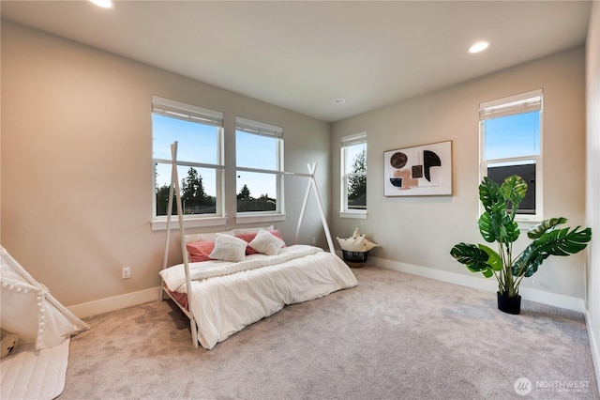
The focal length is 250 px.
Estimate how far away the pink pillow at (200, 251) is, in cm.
294.5
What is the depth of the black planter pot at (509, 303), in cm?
254.1
